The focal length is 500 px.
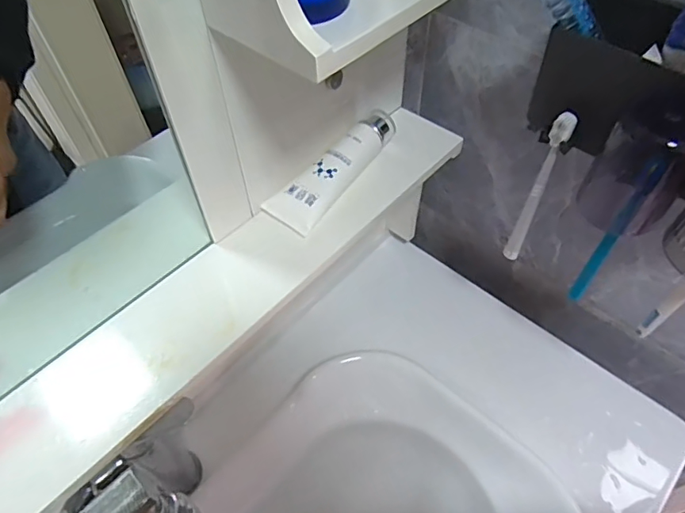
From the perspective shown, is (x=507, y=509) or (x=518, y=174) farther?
(x=518, y=174)

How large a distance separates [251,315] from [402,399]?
24.6 centimetres

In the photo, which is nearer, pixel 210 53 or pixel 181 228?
pixel 210 53

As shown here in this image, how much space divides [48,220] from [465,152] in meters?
0.637

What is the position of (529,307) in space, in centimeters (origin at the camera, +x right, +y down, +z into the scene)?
(27.9, 7.7, 75.0)

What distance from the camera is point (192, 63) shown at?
35.0 cm

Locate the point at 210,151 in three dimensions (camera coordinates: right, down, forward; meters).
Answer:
(-0.107, -0.085, 0.404)

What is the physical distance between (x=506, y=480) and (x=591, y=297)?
26.4 centimetres

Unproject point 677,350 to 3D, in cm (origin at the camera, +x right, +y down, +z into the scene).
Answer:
(40.4, 11.3, 60.4)

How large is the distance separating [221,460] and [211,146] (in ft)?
1.216

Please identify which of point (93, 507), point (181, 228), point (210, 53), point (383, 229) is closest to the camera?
point (93, 507)

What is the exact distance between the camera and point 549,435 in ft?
2.006

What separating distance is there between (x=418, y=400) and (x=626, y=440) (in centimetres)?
25.2

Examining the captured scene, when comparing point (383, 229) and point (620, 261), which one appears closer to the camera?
point (620, 261)

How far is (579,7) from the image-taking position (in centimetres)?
37.0

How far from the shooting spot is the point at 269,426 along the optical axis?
59.4 centimetres

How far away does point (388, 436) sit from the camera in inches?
23.60

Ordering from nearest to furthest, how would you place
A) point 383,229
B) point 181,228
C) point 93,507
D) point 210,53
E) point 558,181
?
point 93,507 → point 210,53 → point 181,228 → point 558,181 → point 383,229

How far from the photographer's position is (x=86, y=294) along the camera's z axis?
0.448 meters

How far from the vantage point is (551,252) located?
647 mm

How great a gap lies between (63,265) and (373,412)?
14.59 inches

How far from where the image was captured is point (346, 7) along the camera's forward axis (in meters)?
0.322

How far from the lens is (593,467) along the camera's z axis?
0.585 m
